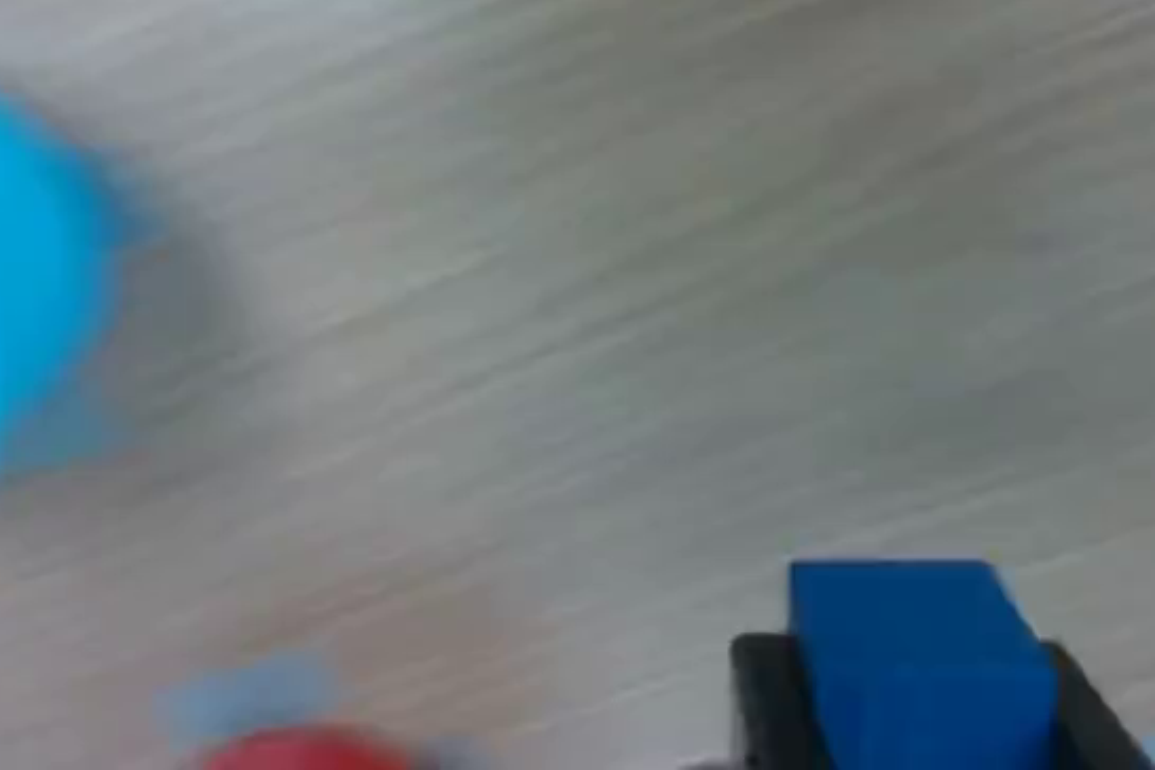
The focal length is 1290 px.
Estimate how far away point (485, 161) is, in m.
0.279
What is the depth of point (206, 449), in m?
0.305
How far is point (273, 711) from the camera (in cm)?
32.8
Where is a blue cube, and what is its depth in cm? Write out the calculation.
Position in the image: (931, 675)
Edge pixels: (804, 665), (1050, 665)
Size in the image = 1050 - 804 = 246 px
Actual size ≈ 2.6 cm
Distance from the camera = focal length · actual size / size in the image = 1290 · 2.6 / 246 = 13.6 cm
